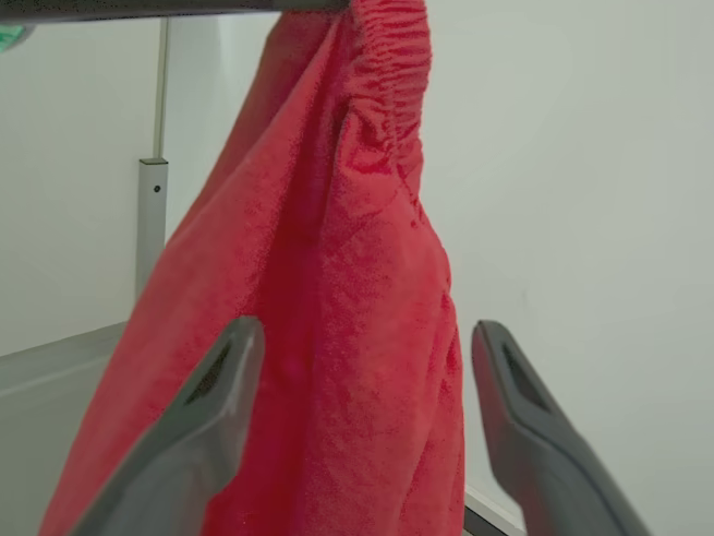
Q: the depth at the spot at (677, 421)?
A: 57.4cm.
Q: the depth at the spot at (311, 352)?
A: 12.9cm.
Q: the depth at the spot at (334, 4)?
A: 12.6cm.
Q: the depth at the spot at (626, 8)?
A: 55.1cm.
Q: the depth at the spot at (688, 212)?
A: 54.0cm.
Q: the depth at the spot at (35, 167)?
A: 71.8cm.
